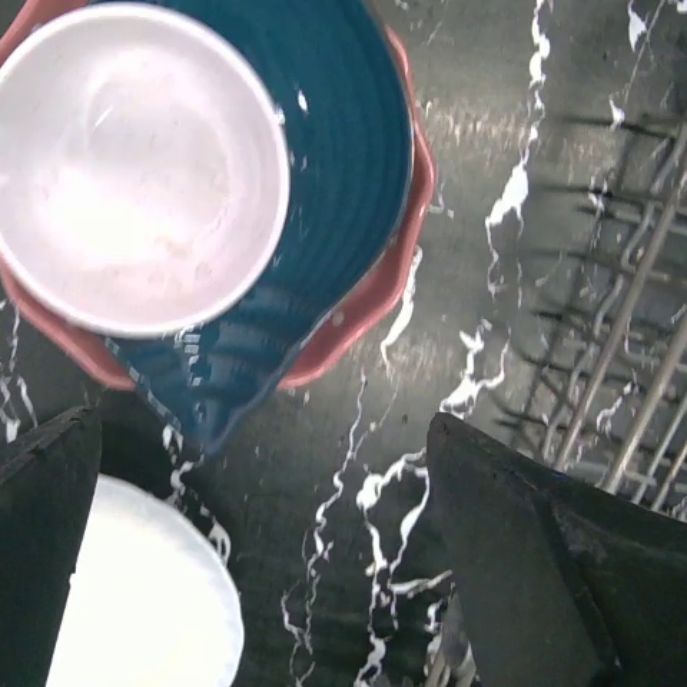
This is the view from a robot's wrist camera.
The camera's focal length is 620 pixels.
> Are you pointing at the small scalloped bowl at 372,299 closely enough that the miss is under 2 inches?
no
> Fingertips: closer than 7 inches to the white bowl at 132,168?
yes
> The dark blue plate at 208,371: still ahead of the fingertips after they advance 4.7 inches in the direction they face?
no
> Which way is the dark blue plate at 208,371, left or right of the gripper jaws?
left
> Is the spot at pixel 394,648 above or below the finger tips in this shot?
below
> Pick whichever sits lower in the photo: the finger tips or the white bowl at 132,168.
the finger tips
